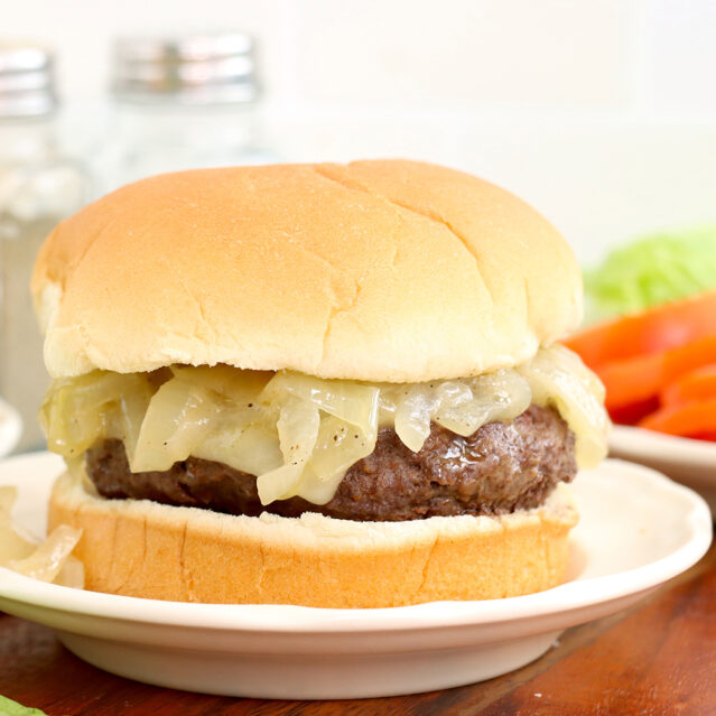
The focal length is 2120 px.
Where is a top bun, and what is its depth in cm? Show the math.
Position in the image: (306, 272)
Opposite edges: (33, 281), (579, 272)
Size in pixels = sqrt((579 - 33)^2 + (281 - 272)^2) = 546 px
True size ≈ 10.2 cm
Depth = focal length * true size / size in pixels = 2120 * 10.2 / 546 = 39.6 cm
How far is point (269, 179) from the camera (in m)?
0.414
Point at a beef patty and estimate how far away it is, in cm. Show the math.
Position in the image: (375, 476)
Opposite edges: (100, 490), (574, 463)
Size in pixels = sqrt((574 - 100)^2 + (490 - 463)^2) = 475 px
True size ≈ 8.9 cm
Depth = focal length * true size / size in pixels = 2120 * 8.9 / 475 = 39.7 cm
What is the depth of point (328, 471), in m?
0.386
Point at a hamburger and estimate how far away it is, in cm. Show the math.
Position in the image: (315, 384)
Opposite edges: (46, 362), (602, 407)
Size in pixels = sqrt((602 - 46)^2 + (407 - 362)^2) = 558 px
True size ≈ 10.4 cm
Depth = focal length * true size / size in pixels = 2120 * 10.4 / 558 = 39.5 cm
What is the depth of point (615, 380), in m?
0.533
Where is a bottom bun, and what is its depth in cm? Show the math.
Position in the image: (308, 554)
Opposite edges: (48, 527), (564, 563)
Size in pixels = sqrt((564 - 48)^2 + (563 - 527)^2) = 517 px
True size ≈ 9.6 cm
Depth = focal length * true size / size in pixels = 2120 * 9.6 / 517 = 39.4 cm
